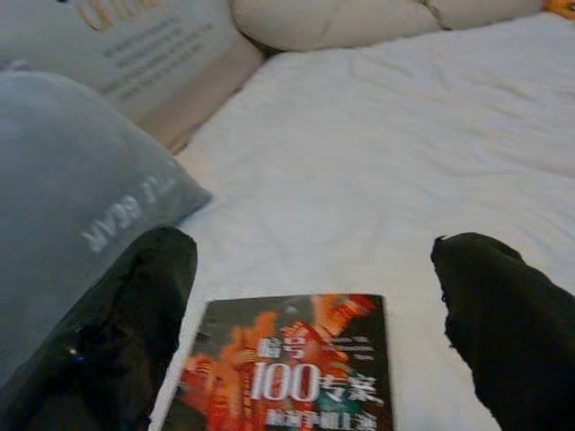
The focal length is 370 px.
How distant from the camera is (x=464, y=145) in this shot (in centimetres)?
48.5

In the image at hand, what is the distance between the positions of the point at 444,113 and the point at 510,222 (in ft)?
0.881

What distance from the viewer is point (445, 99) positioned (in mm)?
608

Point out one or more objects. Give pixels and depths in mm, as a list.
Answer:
- book [287,382]: 243 mm

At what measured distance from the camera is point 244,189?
19.49 inches

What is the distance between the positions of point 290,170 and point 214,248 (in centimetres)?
17.0

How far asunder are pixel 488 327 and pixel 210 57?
846mm

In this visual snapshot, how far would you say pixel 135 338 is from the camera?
0.216 feet

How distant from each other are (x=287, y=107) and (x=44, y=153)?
487 millimetres

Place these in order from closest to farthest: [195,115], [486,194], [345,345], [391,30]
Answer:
[345,345] → [486,194] → [195,115] → [391,30]

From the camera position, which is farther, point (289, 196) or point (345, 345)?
point (289, 196)

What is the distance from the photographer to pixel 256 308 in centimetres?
29.8

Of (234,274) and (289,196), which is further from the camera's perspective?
(289,196)

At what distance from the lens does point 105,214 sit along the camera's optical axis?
12.81 inches

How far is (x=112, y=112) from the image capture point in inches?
15.72

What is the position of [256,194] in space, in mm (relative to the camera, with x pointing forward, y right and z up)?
(481, -39, 25)

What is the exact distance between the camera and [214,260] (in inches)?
15.33

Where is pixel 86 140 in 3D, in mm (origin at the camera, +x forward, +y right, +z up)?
(338, -183, 67)
